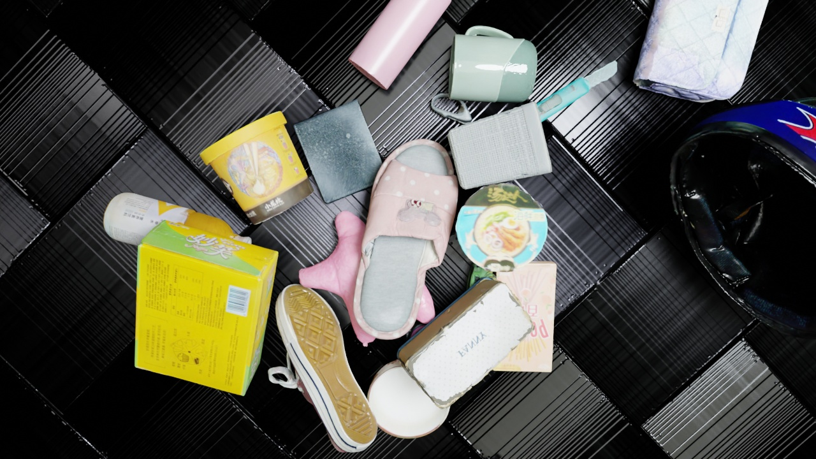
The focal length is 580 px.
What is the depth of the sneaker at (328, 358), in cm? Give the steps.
Opposite edges: (287, 285), (350, 452)
Physical span across the line of sight ≈ 24.3 cm
Span in pixels = sqrt((350 - 287)^2 + (452 - 285)^2) = 178 px
Depth = focal length * physical span / span in pixels = 580 * 24.3 / 178 = 79.2 cm
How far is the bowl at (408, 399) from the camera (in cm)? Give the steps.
Opposite edges: (374, 376), (433, 431)
Physical span across the line of sight ≈ 11.4 cm
Span in pixels = sqrt((433 - 374)^2 + (431 - 376)^2) = 81 px
Depth = focal length * physical span / span in pixels = 580 * 11.4 / 81 = 81.6 cm
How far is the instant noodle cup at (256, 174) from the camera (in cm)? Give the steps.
Opposite edges: (238, 129), (284, 212)
Physical span across the line of sight ≈ 12.5 cm
Span in pixels = sqrt((284 - 238)^2 + (212 - 129)^2) = 95 px
Depth = focal length * physical span / span in pixels = 580 * 12.5 / 95 = 76.3 cm
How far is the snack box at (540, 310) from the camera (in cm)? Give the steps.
Opposite edges: (531, 262), (527, 372)
Physical span across the line of sight ≈ 15.7 cm
Span in pixels = sqrt((531 - 527)^2 + (372 - 262)^2) = 110 px
Depth = focal length * physical span / span in pixels = 580 * 15.7 / 110 = 82.8 cm
